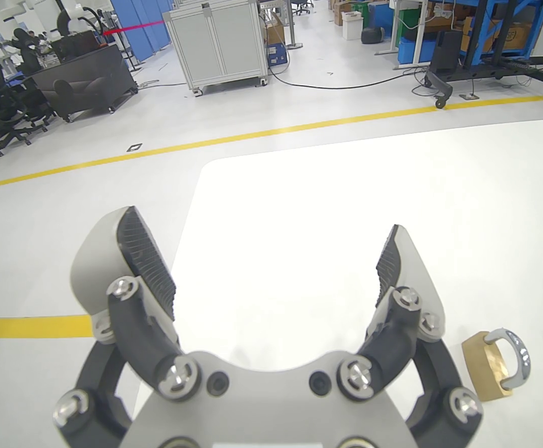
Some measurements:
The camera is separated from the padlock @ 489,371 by 0.18 meters.
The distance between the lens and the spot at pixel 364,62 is 2.81 meters.
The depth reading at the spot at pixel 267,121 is 2.18 meters.
